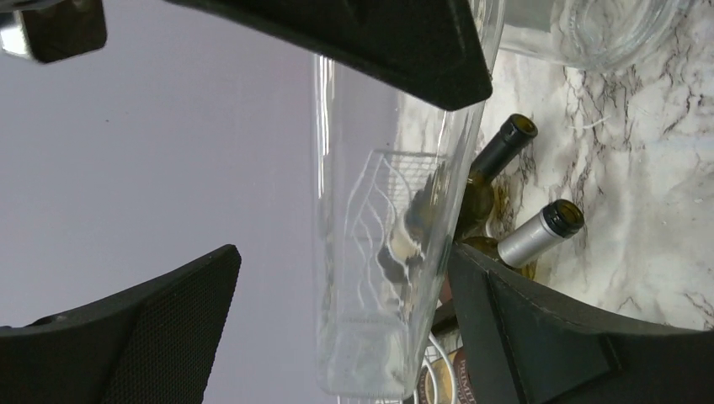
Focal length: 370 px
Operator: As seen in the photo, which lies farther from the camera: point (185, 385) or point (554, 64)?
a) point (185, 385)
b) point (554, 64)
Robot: b
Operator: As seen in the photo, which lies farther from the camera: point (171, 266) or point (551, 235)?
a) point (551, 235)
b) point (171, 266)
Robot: b
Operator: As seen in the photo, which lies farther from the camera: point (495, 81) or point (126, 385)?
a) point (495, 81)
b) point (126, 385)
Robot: a
